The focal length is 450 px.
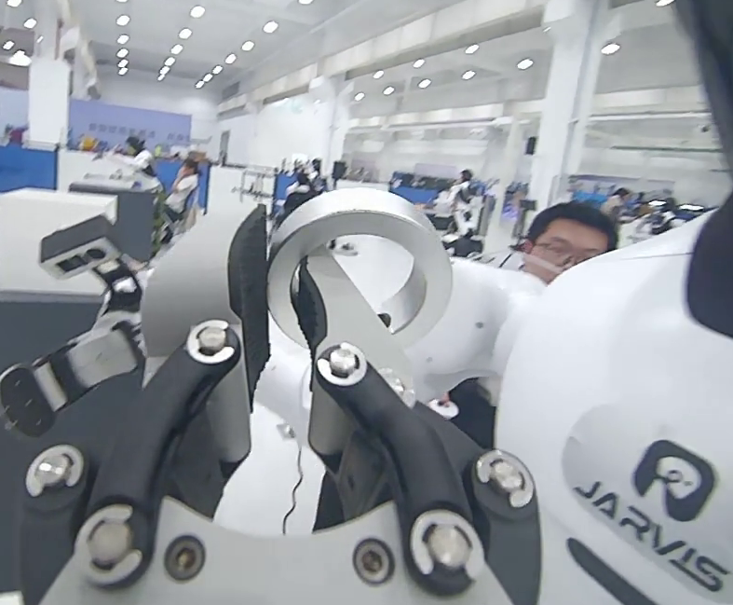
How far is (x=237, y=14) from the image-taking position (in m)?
6.648

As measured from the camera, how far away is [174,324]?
0.302 feet

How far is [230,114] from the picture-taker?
21.381ft

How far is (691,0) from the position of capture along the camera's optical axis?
0.792 ft

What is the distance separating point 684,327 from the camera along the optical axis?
0.898 feet

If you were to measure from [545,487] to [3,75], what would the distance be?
8670 mm

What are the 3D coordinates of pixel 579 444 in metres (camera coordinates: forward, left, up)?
(0.281, -0.118, -0.078)

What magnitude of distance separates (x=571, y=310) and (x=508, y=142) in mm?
7109

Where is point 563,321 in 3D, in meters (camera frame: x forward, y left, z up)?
(0.334, -0.133, -0.012)

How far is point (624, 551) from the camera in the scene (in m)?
0.258

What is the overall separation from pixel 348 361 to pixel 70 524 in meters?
0.055

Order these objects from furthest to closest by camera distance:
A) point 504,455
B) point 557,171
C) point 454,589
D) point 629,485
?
point 557,171
point 629,485
point 504,455
point 454,589

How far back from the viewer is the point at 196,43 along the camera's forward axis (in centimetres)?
652.9

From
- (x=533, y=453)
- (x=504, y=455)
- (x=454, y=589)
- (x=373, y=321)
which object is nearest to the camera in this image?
(x=454, y=589)

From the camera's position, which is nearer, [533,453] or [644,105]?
[533,453]

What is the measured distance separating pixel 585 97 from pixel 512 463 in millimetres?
7061

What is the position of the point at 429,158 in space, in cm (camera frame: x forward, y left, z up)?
(732.2, -103.6, 233.7)

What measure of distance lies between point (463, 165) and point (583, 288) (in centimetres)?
715.3

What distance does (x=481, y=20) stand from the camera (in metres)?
6.487

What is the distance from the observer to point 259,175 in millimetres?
6450

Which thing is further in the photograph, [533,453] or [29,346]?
[29,346]

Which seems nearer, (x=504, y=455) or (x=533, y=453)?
(x=504, y=455)

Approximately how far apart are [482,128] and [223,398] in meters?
7.568
